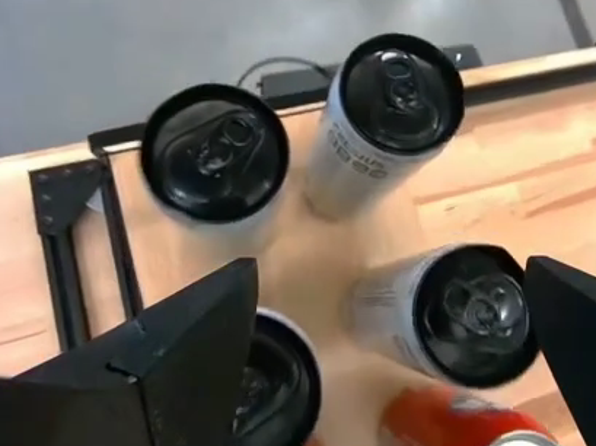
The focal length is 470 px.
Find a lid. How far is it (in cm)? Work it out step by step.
Location: (400, 76)
Edge pixels: (340, 94), (462, 94)
Span in pixels = 462 - 340 = 122 px
True span ≈ 5.3 cm
Distance = focal length × true span / span in pixels = 470 × 5.3 / 122 = 20.4 cm
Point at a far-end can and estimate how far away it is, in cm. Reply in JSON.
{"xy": [439, 421], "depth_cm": 24.4}
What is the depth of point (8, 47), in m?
1.312
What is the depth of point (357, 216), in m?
0.323
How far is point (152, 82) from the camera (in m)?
1.370
